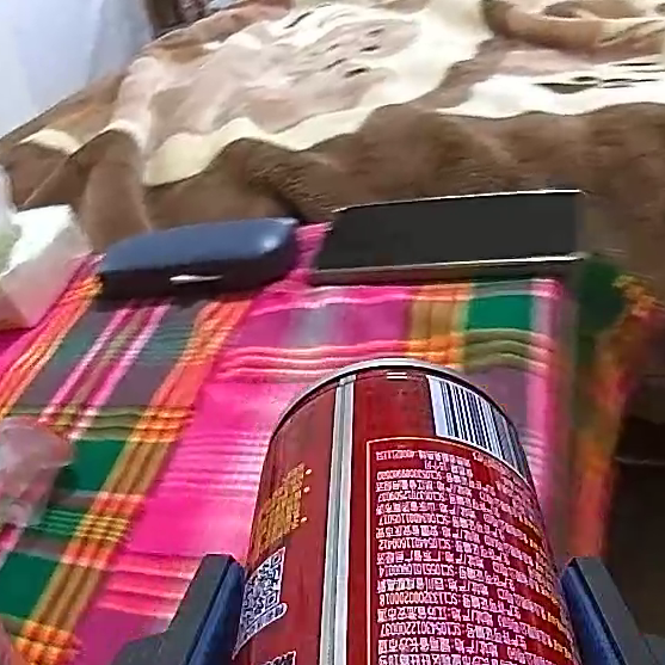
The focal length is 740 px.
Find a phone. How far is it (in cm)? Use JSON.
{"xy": [461, 234], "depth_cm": 41.1}
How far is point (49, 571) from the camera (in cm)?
29.0
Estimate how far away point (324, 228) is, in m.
0.46
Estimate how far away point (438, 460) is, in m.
0.11
